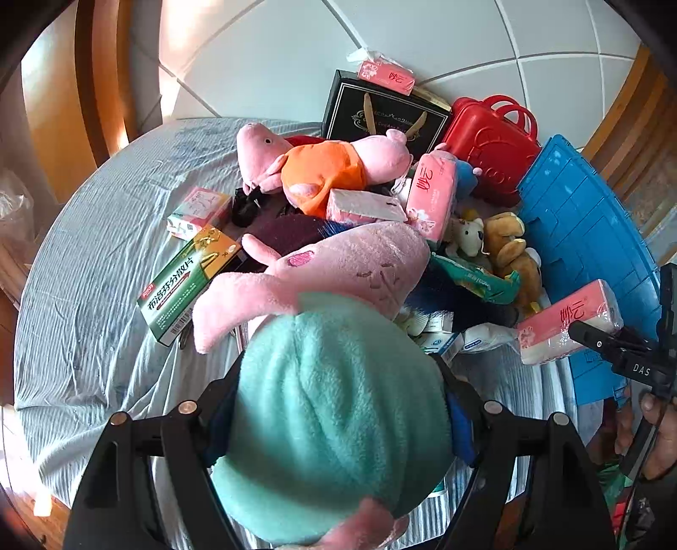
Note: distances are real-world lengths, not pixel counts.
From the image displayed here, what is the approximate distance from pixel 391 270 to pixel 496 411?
0.083 meters

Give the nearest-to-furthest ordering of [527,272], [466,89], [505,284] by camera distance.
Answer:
[505,284] → [527,272] → [466,89]

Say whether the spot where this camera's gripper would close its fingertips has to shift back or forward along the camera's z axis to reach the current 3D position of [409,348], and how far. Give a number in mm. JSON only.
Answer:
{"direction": "back", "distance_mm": 32}

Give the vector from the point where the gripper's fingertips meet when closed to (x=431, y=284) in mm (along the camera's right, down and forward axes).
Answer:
(105, -38, 150)

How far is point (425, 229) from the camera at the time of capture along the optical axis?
11.87 inches

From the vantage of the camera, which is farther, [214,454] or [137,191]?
[137,191]

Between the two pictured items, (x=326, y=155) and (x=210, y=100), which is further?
(x=210, y=100)

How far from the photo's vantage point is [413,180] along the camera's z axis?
0.308 meters

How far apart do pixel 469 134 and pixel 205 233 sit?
0.581 m

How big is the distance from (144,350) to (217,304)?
0.244m

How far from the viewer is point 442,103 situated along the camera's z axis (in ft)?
1.529

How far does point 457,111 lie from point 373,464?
0.694m

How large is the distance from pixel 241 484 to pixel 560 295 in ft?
2.062

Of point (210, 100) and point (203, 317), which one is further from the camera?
point (210, 100)

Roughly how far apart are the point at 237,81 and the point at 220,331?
0.715m

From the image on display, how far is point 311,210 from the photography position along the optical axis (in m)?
0.297

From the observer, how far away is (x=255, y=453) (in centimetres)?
7.1

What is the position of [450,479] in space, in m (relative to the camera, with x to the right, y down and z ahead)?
(0.151, 0.256, 0.255)

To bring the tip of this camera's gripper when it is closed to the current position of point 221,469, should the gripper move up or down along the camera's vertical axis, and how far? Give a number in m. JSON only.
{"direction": "down", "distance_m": 0.031}

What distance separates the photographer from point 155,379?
234mm

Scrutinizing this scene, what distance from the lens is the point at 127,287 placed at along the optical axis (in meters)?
0.281

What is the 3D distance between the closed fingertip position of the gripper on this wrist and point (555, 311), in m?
0.217

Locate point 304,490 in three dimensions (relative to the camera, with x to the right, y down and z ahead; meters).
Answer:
(-0.011, 0.064, 0.064)

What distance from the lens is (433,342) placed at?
0.300m

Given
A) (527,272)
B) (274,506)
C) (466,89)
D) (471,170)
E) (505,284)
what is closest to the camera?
(274,506)

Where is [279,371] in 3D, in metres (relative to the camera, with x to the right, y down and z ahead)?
(-0.020, 0.029, 0.085)

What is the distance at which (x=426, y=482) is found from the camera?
0.070 m
